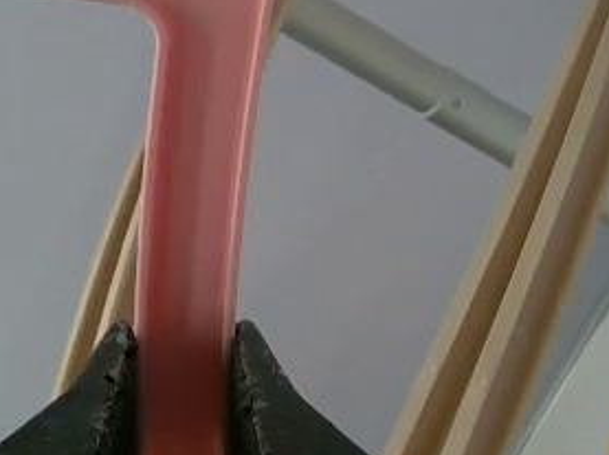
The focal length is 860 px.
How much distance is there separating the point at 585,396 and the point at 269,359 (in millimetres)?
684

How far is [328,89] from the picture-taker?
28.68 inches

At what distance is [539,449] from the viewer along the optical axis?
77.2cm

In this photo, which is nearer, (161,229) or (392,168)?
(161,229)

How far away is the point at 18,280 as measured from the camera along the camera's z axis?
0.707 m

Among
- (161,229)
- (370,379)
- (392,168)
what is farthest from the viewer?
(370,379)

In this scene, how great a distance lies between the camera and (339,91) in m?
0.731

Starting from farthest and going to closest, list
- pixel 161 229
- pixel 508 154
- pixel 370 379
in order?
pixel 370 379, pixel 508 154, pixel 161 229

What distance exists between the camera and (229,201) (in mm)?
130

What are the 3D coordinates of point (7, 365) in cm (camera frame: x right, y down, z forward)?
(-25.8, 12.0, 72.7)

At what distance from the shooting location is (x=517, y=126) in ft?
1.156

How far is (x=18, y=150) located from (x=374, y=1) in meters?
0.316

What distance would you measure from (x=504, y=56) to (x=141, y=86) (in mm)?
313

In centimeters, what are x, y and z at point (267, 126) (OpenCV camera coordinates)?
(-3.3, -8.5, 72.5)

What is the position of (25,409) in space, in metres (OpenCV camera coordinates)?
(-0.248, 0.162, 0.744)

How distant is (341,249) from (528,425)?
0.232 metres

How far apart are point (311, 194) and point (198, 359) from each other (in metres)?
0.625

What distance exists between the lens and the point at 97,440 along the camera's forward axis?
89mm

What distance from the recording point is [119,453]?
8.5 cm

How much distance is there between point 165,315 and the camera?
0.421ft

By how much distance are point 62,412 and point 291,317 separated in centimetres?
69.0
